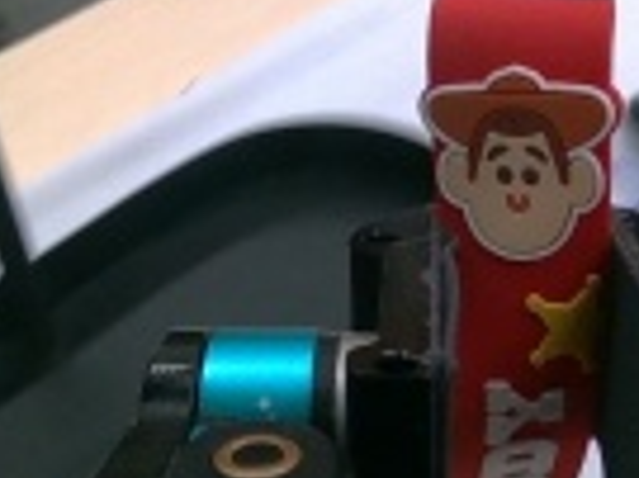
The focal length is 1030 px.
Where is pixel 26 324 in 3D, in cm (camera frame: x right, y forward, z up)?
(-9.5, 34.5, -2.8)

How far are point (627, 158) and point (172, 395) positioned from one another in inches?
13.94

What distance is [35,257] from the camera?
34.0 centimetres

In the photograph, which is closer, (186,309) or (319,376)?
(319,376)

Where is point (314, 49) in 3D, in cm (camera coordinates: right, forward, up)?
(-0.1, 45.0, 8.3)

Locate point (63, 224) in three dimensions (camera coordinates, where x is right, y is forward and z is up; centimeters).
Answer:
(-9.3, 38.8, 0.5)

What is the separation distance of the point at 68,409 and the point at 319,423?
0.903 feet

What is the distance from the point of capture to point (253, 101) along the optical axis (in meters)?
0.430

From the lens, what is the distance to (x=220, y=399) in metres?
0.083

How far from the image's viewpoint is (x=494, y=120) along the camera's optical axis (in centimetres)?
8.3

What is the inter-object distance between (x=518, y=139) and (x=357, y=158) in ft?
1.004

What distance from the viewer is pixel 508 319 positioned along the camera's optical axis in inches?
3.58

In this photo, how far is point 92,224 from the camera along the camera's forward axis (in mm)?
351

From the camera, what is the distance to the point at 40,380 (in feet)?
1.135

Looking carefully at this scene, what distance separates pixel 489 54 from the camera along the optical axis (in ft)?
0.272

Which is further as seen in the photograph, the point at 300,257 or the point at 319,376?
the point at 300,257

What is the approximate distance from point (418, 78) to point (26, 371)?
0.664ft

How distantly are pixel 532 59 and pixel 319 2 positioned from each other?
1.324ft

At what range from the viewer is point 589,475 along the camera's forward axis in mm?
331
